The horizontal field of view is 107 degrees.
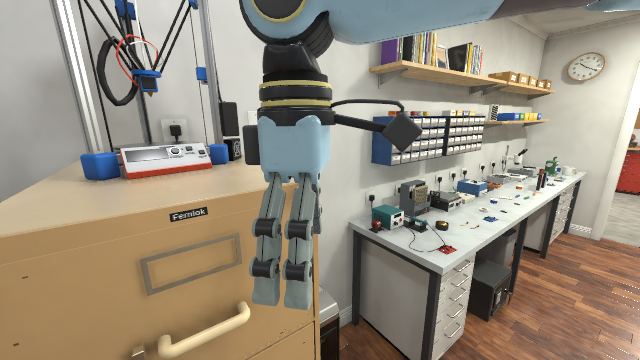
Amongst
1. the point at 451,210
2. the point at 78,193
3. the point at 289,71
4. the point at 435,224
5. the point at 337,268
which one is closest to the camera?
the point at 289,71

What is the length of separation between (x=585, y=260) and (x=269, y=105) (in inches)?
146.62

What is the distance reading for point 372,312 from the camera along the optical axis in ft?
5.443

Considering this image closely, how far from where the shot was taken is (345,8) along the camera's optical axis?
0.163m

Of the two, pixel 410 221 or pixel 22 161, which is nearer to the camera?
pixel 22 161

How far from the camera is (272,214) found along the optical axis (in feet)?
0.614

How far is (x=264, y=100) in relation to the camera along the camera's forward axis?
0.197m

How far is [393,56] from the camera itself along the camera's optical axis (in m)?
1.376

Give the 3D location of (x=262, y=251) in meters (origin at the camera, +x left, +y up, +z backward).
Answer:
(0.043, -0.054, -0.180)

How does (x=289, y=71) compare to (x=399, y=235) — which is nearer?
(x=289, y=71)

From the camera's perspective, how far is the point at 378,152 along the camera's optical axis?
153.8 cm

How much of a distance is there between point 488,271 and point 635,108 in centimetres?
257.2

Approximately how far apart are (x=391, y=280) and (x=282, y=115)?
1.519 metres

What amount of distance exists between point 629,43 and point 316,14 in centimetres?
418.6

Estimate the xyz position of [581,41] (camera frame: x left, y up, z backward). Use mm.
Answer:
(-3011, 1595, -2759)

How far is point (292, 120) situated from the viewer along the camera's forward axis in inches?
7.20

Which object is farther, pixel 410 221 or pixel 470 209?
pixel 470 209

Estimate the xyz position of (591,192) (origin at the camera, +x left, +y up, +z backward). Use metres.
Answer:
(-3.255, -0.150, -2.872)

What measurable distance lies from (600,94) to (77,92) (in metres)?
4.340

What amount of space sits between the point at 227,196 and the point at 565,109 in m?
4.170

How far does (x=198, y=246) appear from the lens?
37.1cm

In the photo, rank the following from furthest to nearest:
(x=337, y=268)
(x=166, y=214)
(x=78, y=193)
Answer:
(x=337, y=268), (x=78, y=193), (x=166, y=214)

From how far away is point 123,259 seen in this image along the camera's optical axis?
0.321m
